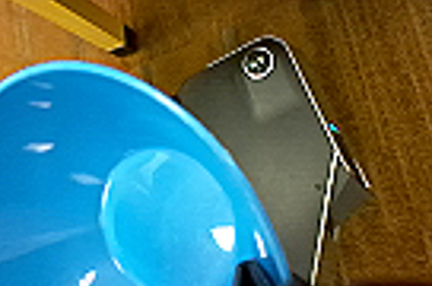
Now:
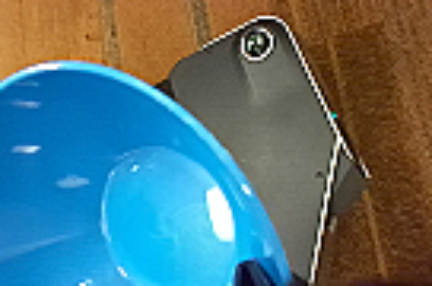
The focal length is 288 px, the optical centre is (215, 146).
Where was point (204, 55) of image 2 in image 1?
[210, 74]
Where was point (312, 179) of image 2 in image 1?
[310, 191]
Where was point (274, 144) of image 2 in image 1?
[275, 157]
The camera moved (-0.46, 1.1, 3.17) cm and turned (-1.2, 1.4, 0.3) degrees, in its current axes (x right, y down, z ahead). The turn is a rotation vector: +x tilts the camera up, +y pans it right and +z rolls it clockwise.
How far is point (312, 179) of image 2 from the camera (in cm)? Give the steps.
Match in image 1: (310, 191)
Lens distortion: small
With the camera's turn undone = (310, 191) rotated by (1.2, -1.4, -0.3) degrees = (302, 184)
Disparity in x = 302 - 312 = -10 px
Pixels from centre = 302 - 215 = 87 px
Depth = (focal length * move right - pixels from centre * move ahead) / disparity = (288 * (-0.46) - 87 * 3.17) / (-10) = (-132.48 - 275.79) / (-10) = -408.27 / (-10) = 40.8 cm
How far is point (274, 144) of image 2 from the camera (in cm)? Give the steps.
Match in image 1: (275, 157)
Lens distortion: small
With the camera's turn undone = (275, 157) rotated by (1.2, -1.4, -0.3) degrees = (268, 151)
Disparity in y = 151 - 144 = 7 px, too small to triangulate
Depth: about 43.7 cm
